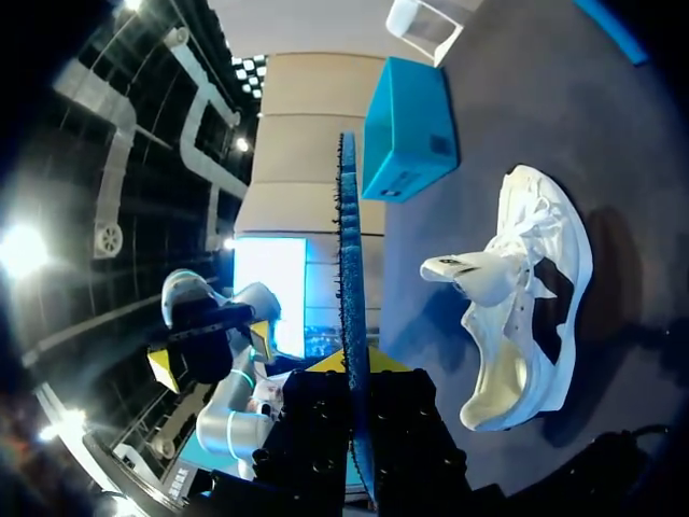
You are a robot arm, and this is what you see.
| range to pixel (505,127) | 247 millimetres |
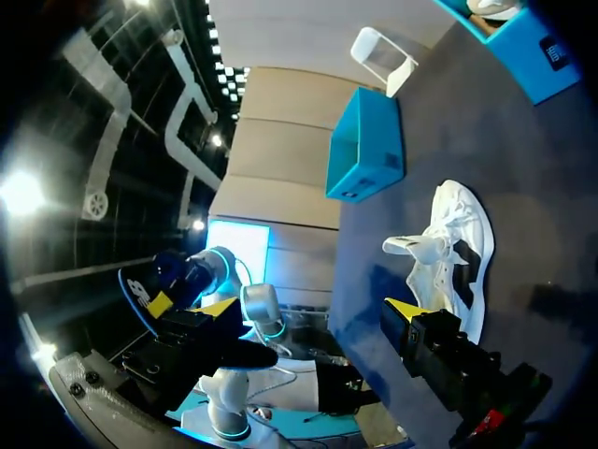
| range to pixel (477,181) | 243 millimetres |
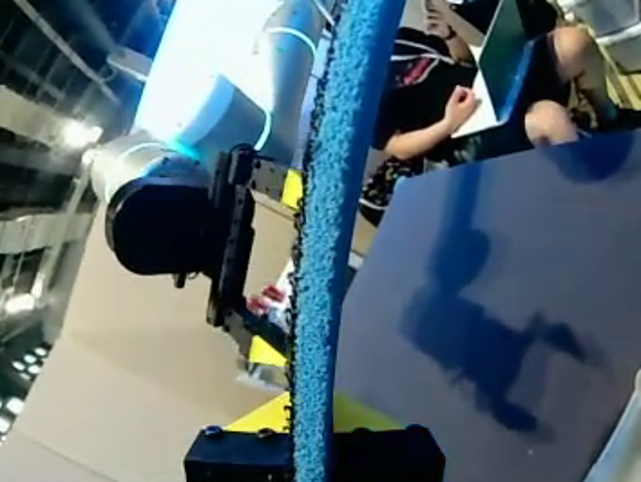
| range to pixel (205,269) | 285 millimetres |
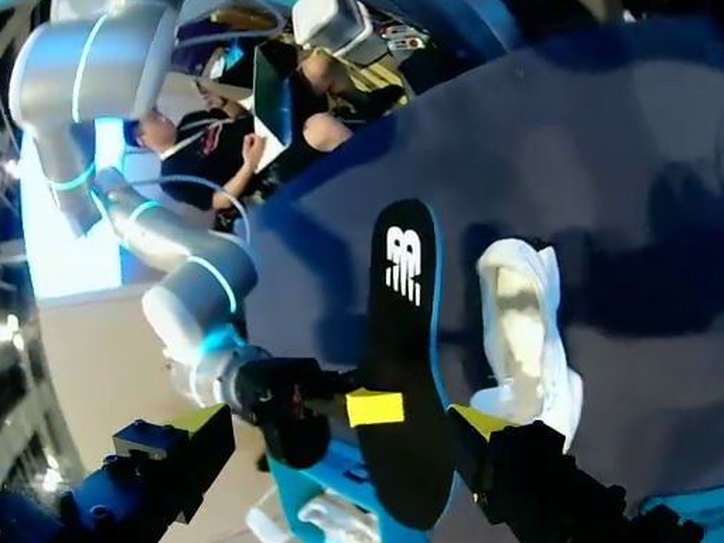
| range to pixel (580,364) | 289 millimetres |
